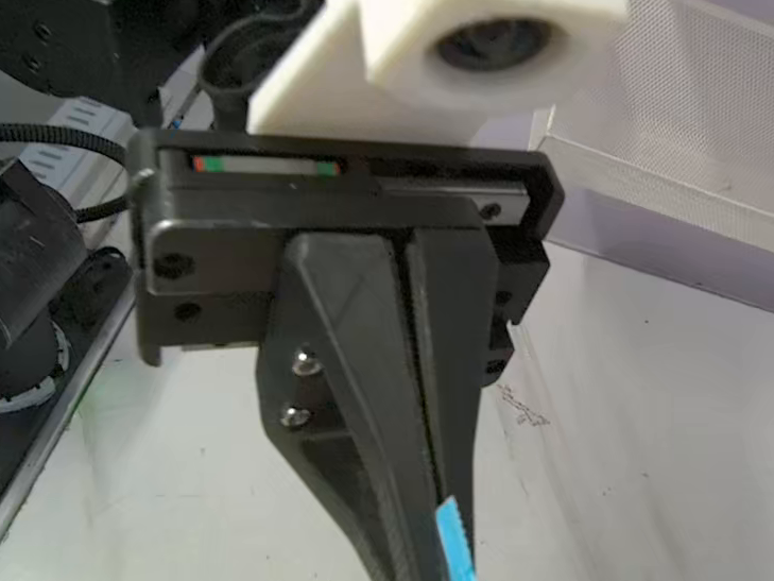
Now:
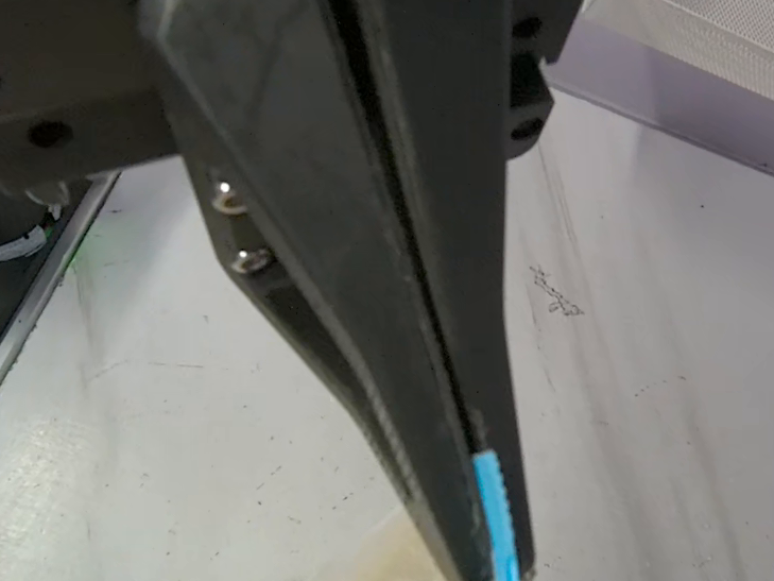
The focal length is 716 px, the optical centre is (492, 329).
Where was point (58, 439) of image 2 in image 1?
[65, 573]
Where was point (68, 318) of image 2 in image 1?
[75, 459]
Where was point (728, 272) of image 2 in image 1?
[676, 378]
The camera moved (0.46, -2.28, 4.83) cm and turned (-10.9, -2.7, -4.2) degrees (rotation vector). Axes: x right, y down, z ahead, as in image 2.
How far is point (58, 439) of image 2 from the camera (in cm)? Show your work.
Same point in image 1: (65, 573)
Lens distortion: small, but non-square pixels can throw off triangulation
Depth ≈ 38.4 cm
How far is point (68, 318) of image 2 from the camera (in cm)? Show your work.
Same point in image 1: (75, 459)
Lens distortion: small
With the camera's turn undone = (75, 459) rotated by (10.9, 2.7, 4.2) degrees = (121, 292)
Disparity in x = 121 - 68 = 53 px
Pixels from centre = 121 - 492 = -371 px
Depth = (focal length * move right - pixels from centre * move ahead) / disparity = (716 * 0.46 - (-371) * 4.83) / 53 = (329.36 - (-1791.93)) / 53 = 2121.29 / 53 = 40.0 cm
